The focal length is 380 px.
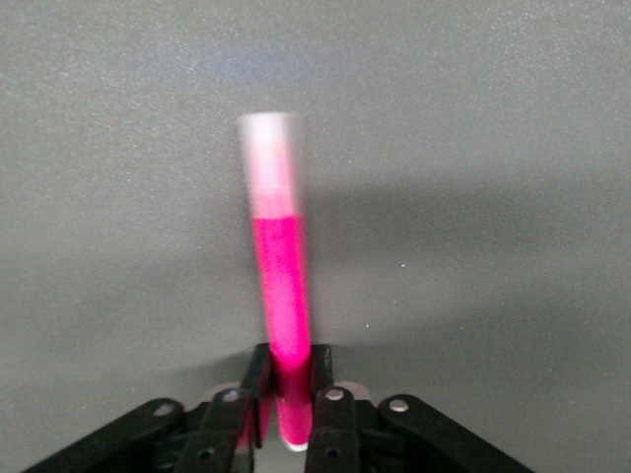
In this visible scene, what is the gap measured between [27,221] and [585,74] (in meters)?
0.214

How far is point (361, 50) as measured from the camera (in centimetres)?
13.3

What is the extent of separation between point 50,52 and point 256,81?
71 mm

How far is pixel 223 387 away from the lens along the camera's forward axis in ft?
0.478

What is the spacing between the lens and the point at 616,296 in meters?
0.157

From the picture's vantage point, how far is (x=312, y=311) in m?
0.155

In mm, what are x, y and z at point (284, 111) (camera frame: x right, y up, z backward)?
(-12, 46, -137)

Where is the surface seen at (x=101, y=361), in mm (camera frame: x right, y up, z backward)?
(-91, -50, -158)

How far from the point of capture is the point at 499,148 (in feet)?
0.466

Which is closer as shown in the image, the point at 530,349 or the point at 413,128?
the point at 413,128

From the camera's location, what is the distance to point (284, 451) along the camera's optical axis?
16.9 centimetres

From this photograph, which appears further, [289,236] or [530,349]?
[530,349]

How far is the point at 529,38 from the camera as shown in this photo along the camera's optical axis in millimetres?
134

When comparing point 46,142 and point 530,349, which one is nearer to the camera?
point 46,142

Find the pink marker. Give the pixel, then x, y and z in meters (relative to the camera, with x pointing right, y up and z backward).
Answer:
(278, 287), at (-0.015, -0.017, -0.139)

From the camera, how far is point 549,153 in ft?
0.469

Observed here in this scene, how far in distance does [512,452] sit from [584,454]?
0.033 m

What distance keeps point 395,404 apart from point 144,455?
7.1 cm
